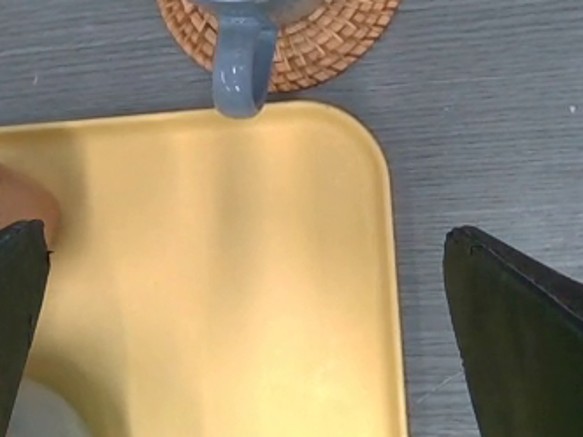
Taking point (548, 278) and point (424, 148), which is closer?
point (548, 278)

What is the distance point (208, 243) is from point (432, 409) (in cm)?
11.2

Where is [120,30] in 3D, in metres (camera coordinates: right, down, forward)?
(-0.075, -0.083, 0.294)

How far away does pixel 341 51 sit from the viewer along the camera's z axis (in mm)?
277

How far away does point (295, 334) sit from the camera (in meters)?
0.29

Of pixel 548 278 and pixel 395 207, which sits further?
pixel 395 207

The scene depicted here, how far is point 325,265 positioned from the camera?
285mm

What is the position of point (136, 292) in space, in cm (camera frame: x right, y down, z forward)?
(-6.7, 3.1, 29.7)

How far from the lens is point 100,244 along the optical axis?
0.977 feet

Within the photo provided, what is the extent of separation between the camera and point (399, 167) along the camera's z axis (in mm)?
281

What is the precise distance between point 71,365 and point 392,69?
187mm

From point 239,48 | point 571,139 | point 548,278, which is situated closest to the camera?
point 548,278

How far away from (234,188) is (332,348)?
76 mm

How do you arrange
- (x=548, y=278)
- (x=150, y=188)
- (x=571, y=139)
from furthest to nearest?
(x=150, y=188)
(x=571, y=139)
(x=548, y=278)

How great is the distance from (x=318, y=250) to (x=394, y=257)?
0.03 metres

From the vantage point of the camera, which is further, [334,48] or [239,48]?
[334,48]

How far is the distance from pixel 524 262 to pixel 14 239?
0.09 metres

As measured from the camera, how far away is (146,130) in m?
0.29

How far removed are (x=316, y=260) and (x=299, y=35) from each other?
92mm

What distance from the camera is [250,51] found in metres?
0.21

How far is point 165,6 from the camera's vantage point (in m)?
0.28

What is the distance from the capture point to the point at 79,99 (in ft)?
0.98

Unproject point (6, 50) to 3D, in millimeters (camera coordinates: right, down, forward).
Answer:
(-130, -76, 301)
